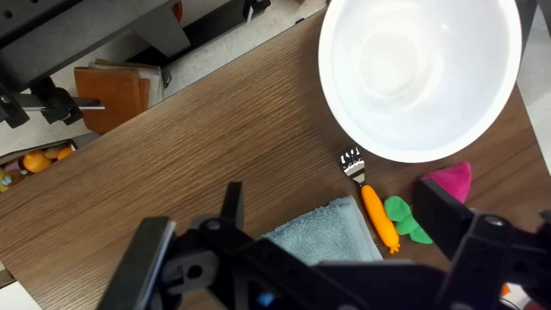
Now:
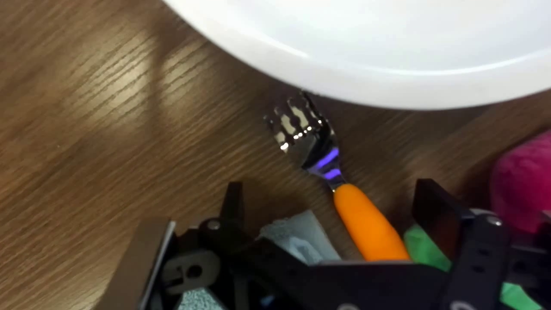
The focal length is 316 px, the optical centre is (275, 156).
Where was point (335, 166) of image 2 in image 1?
[362, 176]
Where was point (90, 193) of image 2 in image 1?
[254, 181]
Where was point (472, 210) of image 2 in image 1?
on the gripper
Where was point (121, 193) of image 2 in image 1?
[268, 182]
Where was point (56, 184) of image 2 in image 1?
[240, 176]
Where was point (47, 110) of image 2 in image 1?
[245, 142]
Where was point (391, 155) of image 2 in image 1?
[385, 174]
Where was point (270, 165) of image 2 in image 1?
[335, 174]
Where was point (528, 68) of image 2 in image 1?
[436, 152]
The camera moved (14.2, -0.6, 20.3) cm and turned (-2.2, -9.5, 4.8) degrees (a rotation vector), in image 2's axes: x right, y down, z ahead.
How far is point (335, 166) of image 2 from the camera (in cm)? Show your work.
Same point in image 1: (362, 176)
Lens distortion: small
Without the rotation = (362, 176) rotated by (2.2, 9.5, -4.8) degrees = (422, 155)
Shift in x = 422 − 335 = 87 px
Pixels from centre = 422 − 275 = 147 px
Depth = (focal length × move right − pixels from centre × move ahead) ÷ shift = (316 × 14.2 − 147 × 20.3) ÷ 87 = (4487.2 − 2984.1) ÷ 87 = 1503.1 ÷ 87 = 17.3 cm
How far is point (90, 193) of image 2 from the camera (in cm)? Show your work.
Same point in image 1: (254, 181)
Lens distortion: small
Without the rotation = (254, 181) rotated by (2.2, 9.5, -4.8) degrees = (308, 168)
Shift in x = 308 − 90 = 218 px
Pixels from centre = 308 − 275 = 33 px
Depth = (focal length × move right − pixels from centre × move ahead) ÷ shift = (316 × 14.2 − 33 × 20.3) ÷ 218 = (4487.2 − 669.9) ÷ 218 = 3817.3 ÷ 218 = 17.5 cm
